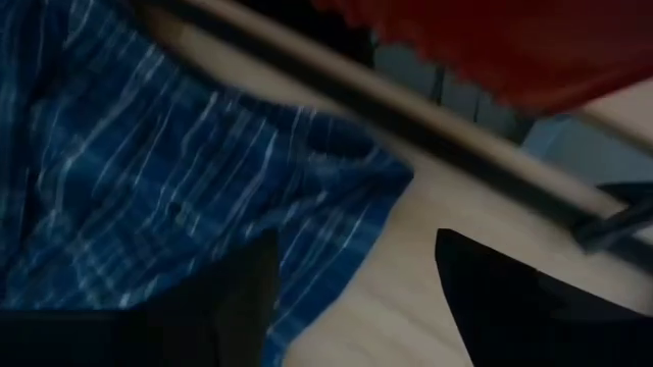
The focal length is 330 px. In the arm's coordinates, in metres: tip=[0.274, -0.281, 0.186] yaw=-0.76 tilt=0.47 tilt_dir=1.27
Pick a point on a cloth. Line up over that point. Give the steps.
Cloth: pixel (157, 164)
Going straight down, the gripper lands at: (386, 218)
Error right in the picture ~ -0.221 m
Error up in the picture ~ 0.049 m
Picture right, in the arm's axes = (cos(yaw), sin(yaw)) = (cos(-0.76), sin(-0.76)) = (0.725, -0.689)
Picture up, in the arm's axes = (-sin(yaw), cos(yaw)) = (0.689, 0.725)
Move = error right * picture right + error up * picture up = -0.221 * (0.725, -0.689) + 0.049 * (0.689, 0.725) = (-0.126, 0.188) m
Goal = tip + move = (0.274, -0.281) + (-0.126, 0.188) = (0.148, -0.093) m
Length of the move = sqrt((-0.126)**2 + 0.188**2) = 0.226 m
Lined up already (within 0.02 m)? 0.226 >= 0.02, so no
